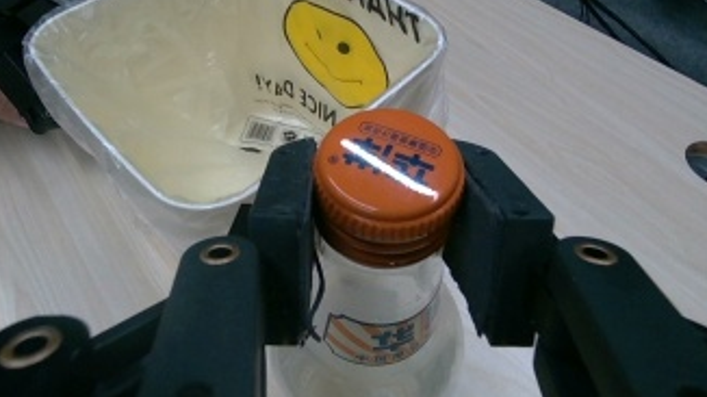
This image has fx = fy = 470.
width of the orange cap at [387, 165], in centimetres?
2.6

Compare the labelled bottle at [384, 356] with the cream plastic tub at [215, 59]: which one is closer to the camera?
labelled bottle

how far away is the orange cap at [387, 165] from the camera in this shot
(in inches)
3.4

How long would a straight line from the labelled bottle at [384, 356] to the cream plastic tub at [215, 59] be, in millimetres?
255

